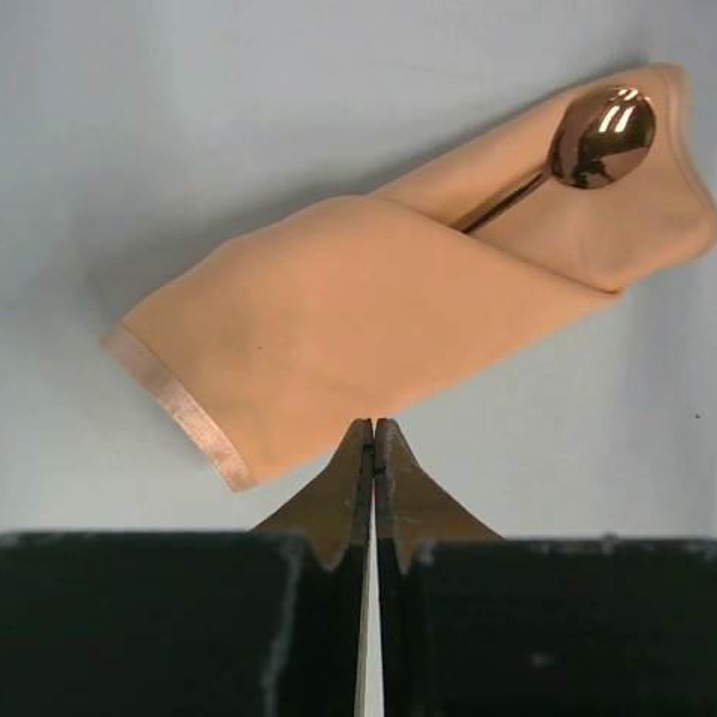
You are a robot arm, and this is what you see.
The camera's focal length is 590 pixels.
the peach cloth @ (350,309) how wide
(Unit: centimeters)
8.1 centimeters
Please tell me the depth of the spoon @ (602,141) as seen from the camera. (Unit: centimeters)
25.3 centimeters
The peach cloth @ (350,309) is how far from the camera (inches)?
7.4 inches
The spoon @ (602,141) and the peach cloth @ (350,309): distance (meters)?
0.148 meters
